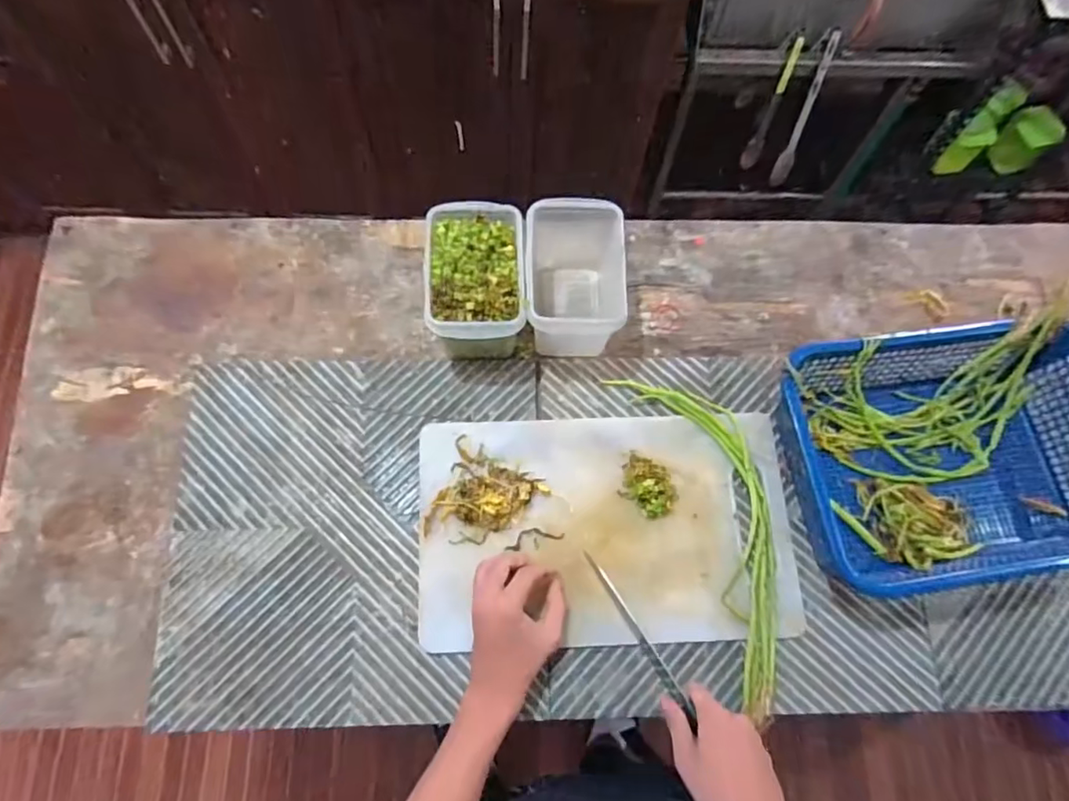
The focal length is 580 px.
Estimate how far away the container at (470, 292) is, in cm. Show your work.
Endpoints: (473, 201), (476, 359)
Real span ≈ 17.9 cm
Apparent span = √((476 - 473)² + (359 - 201)²) = 158 px
Depth = focal length · real span / apparent span = 580 · 17.9 / 158 = 65.7 cm
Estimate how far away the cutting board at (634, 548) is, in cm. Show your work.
Endpoints: (420, 539), (790, 527)
Real span ≈ 39.8 cm
Apparent span = √((790 - 420)² + (539 - 527)²) = 370 px
Depth = focal length · real span / apparent span = 580 · 39.8 / 370 = 62.4 cm
